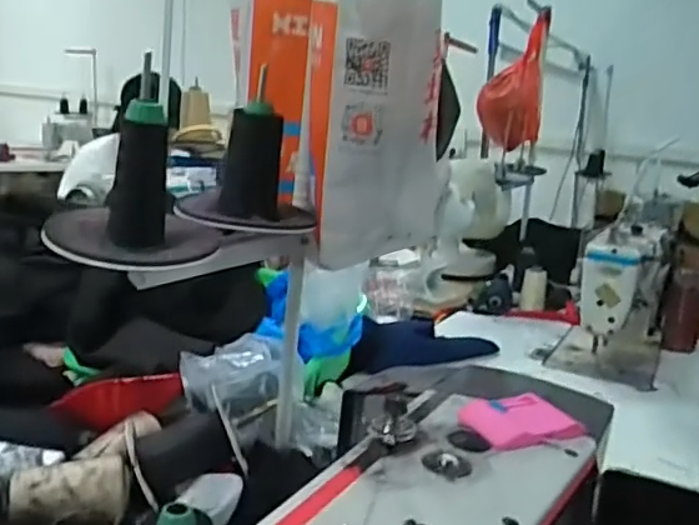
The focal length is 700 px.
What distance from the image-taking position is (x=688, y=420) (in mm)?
1059

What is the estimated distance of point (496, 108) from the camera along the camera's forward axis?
5.212 feet

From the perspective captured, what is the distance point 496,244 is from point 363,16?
55.44 inches

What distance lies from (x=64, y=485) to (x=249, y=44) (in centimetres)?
45.4

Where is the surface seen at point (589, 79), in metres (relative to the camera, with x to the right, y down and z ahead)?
(0.922, -0.702, 2.690)

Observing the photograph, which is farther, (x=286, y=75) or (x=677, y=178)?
(x=677, y=178)

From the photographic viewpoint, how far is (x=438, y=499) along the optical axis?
35.1cm

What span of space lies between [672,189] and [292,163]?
6.511ft

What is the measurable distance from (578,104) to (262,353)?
231.2cm

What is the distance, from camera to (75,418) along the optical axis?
0.76 m

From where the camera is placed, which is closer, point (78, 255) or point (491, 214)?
point (78, 255)

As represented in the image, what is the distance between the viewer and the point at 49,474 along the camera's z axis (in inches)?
25.50

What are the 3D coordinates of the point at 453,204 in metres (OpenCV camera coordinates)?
(0.236, -0.131, 1.581)

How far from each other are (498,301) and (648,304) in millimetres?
374

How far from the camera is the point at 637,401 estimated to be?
1.13 m

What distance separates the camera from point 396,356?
122.4 centimetres

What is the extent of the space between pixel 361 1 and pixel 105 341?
59.8 cm

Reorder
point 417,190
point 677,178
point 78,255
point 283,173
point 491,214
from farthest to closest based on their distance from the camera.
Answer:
point 677,178 > point 491,214 > point 283,173 > point 417,190 > point 78,255

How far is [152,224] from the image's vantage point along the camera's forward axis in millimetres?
523

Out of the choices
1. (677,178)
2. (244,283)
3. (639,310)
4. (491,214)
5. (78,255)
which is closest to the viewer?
(78,255)

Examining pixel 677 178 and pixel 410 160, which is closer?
pixel 410 160

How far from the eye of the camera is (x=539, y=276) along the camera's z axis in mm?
1533

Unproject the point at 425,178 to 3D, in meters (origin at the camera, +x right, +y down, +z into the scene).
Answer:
(0.070, -0.078, 0.647)
